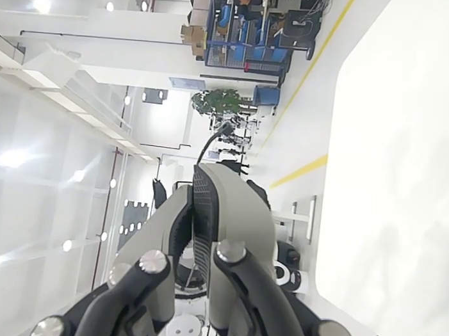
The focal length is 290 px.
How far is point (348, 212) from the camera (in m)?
0.570
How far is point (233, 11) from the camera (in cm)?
431.6
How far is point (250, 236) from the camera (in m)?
0.099
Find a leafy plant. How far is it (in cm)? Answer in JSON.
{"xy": [213, 102], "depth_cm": 580.0}
